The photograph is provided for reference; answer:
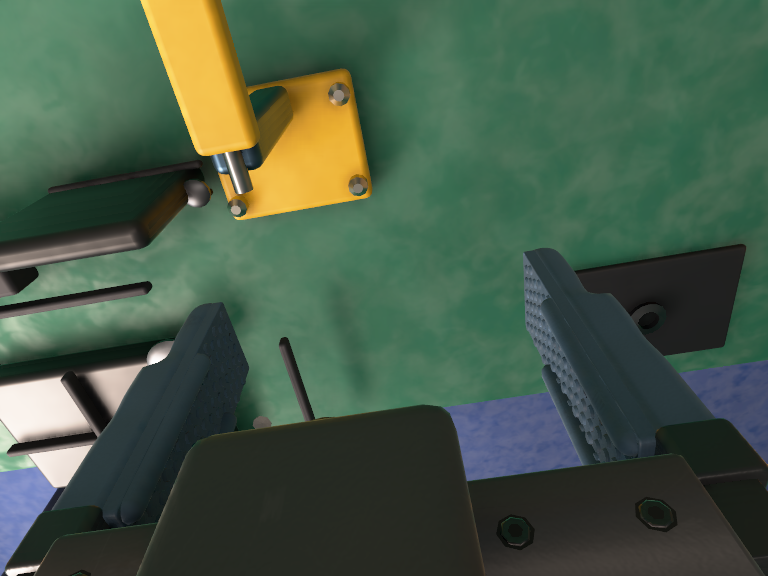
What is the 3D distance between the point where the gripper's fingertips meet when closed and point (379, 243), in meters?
0.289

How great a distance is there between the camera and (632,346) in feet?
0.337

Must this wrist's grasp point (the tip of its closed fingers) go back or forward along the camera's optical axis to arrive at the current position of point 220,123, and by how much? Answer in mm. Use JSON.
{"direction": "forward", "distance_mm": 76}

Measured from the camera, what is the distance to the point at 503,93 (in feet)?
1.250

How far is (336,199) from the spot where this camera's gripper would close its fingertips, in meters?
0.258

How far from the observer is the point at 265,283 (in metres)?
0.461

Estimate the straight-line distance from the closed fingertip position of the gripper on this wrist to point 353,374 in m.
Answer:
0.372

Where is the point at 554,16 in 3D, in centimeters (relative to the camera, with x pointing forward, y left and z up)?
(35.5, -12.5, 19.9)

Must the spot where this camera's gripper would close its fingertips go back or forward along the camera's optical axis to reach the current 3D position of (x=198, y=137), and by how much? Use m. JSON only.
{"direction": "forward", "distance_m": 0.079}

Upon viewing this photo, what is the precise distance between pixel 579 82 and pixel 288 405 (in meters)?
0.421

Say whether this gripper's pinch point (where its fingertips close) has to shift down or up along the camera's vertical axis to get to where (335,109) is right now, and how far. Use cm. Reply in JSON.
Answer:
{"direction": "up", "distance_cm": 14.2}

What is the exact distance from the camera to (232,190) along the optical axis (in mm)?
394

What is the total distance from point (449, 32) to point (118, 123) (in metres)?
0.267

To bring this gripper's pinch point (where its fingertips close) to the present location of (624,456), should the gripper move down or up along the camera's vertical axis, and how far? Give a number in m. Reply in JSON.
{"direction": "down", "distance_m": 0.023}

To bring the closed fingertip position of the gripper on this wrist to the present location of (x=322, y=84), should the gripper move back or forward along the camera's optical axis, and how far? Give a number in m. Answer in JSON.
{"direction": "forward", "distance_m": 0.198}

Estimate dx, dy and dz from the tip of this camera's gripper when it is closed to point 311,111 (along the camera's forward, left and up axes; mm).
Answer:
(207, 52, 141)

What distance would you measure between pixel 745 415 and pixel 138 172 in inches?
75.40

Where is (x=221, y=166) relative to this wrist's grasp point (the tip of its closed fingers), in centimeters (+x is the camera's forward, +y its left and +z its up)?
(9.6, 8.3, 7.2)

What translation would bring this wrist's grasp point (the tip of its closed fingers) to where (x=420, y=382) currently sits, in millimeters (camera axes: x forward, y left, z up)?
(369, -42, -95)

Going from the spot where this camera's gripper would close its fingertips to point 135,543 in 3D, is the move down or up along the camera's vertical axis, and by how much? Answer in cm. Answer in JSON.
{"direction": "down", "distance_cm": 2.9}
